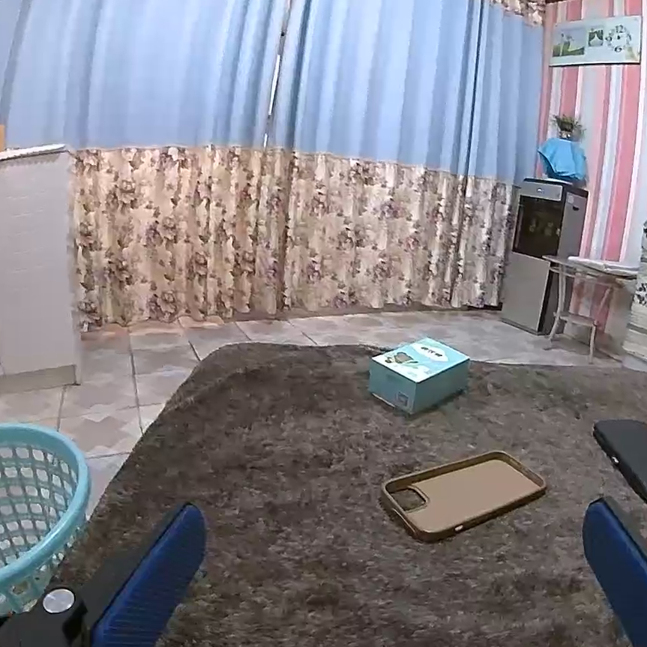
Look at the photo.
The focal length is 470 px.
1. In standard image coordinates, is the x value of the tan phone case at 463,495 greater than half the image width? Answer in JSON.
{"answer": "yes"}
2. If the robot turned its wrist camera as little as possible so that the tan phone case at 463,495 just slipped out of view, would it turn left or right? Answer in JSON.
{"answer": "left"}
